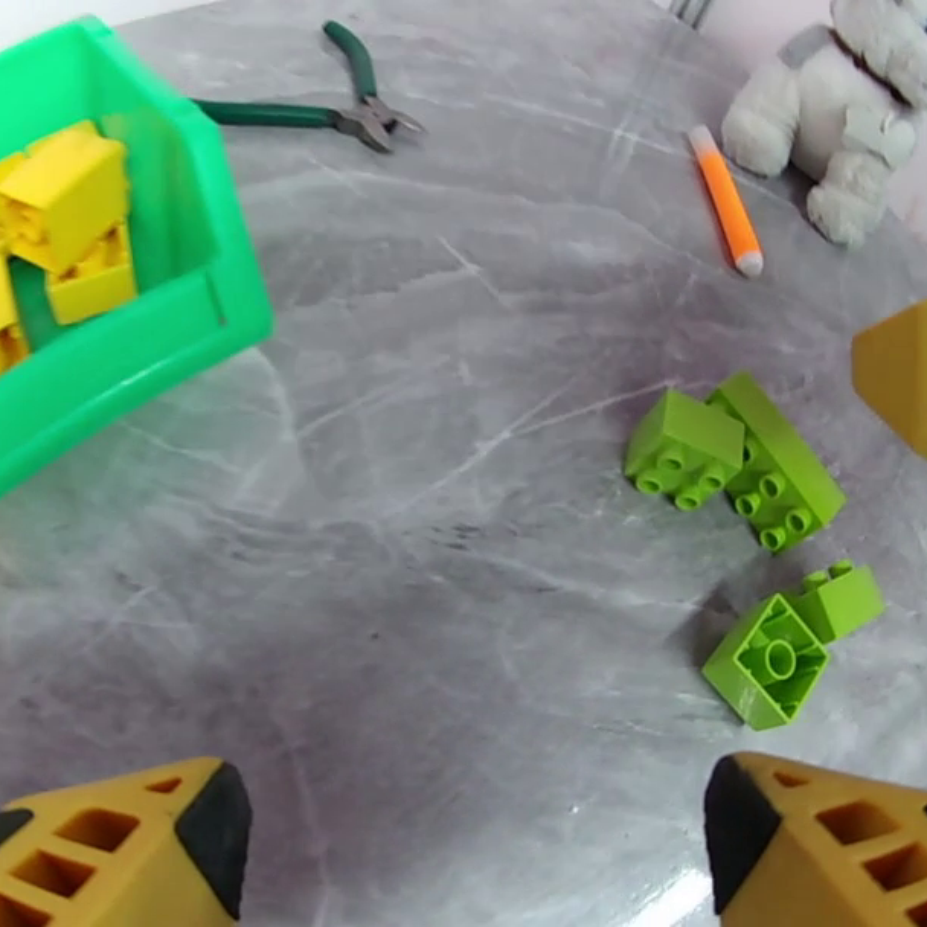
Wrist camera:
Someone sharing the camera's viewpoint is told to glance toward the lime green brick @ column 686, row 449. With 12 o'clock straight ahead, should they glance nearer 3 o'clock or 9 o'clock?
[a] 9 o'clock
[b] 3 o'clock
[b]
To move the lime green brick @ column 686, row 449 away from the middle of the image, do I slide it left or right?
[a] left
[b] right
[b]
